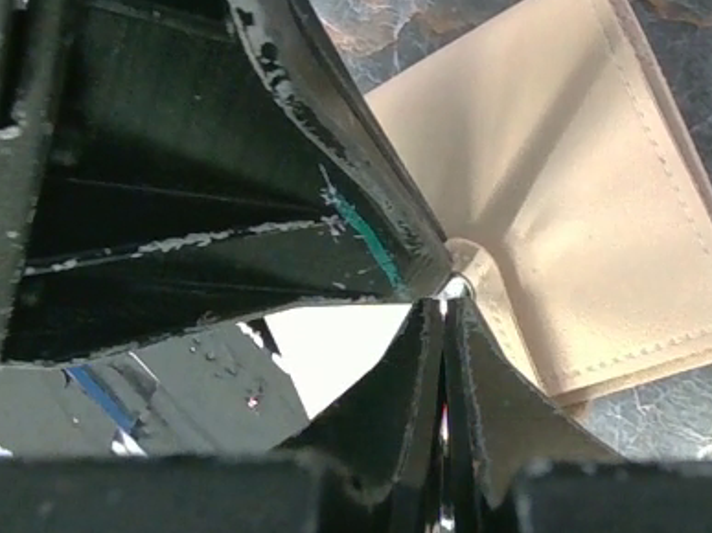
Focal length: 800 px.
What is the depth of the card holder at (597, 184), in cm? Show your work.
Physical size: about 7.7 cm
Edges: (482, 24), (674, 374)
Size in pixels = sqrt((674 - 482)^2 + (374 - 24)^2) = 399 px
Distance = focal length * physical size / size in pixels = 800 * 7.7 / 399 = 15.4 cm
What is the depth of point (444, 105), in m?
0.161
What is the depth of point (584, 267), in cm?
15.2
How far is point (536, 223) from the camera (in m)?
0.154
